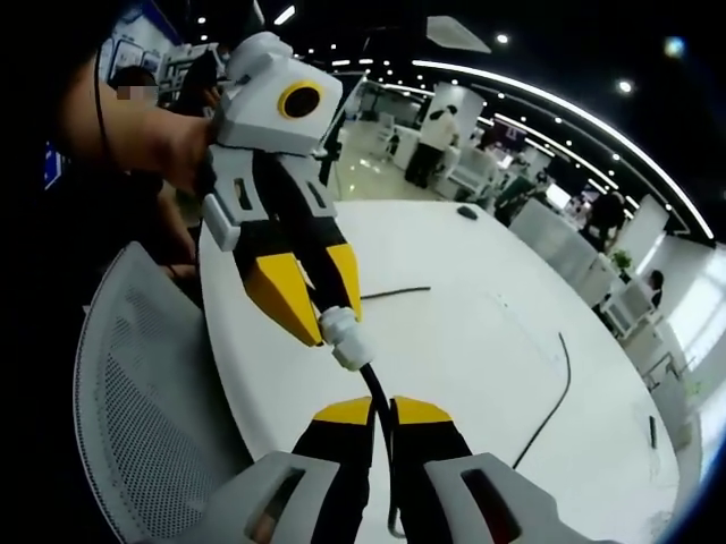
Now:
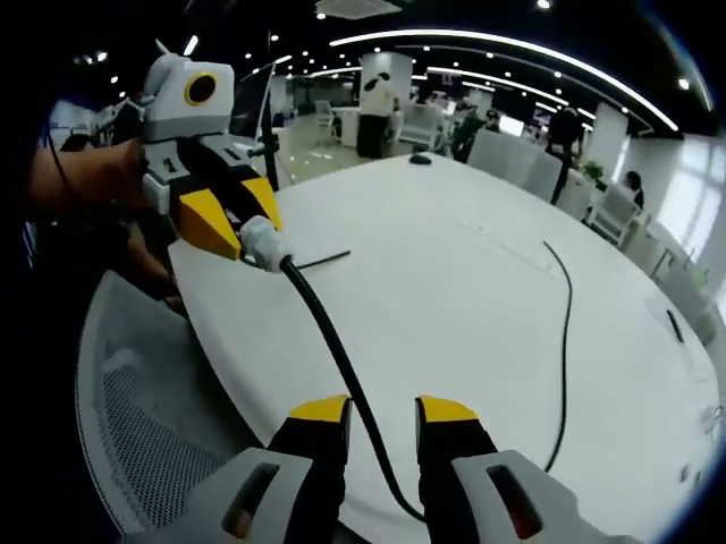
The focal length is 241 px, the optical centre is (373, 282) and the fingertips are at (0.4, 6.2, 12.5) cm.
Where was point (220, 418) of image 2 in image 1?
[214, 420]
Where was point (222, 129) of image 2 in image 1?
[308, 152]
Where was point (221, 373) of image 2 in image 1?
[225, 377]
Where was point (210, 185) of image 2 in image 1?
[292, 245]
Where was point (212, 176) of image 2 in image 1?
[293, 225]
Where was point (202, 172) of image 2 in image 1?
[279, 210]
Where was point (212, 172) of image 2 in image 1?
[292, 219]
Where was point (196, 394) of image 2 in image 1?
[195, 392]
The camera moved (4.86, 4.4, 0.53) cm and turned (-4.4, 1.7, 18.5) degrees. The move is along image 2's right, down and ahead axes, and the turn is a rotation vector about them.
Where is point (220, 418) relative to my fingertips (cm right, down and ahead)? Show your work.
Same point in image 1: (214, 420)
Lens distortion: too large to triangulate
Estimated depth: about 21.0 cm
Right of the camera: about -18.3 cm
Down from the camera: about 16.4 cm
Offset = (right, down, depth) - fingertips = (-18.3, 16.4, 21.0) - (0.4, 6.2, 12.5) = (-18.7, 10.2, 8.5) cm
Between the fingers? no
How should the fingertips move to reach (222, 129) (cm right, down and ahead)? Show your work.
Same point in image 1: (308, 152)
Lens distortion: too large to triangulate
Estimated depth: about 14.4 cm
Right of the camera: about -12.9 cm
Down from the camera: about -13.0 cm
Offset = (right, down, depth) - fingertips = (-12.9, -13.0, 14.4) - (0.4, 6.2, 12.5) = (-13.3, -19.2, 1.9) cm
Between the fingers? no
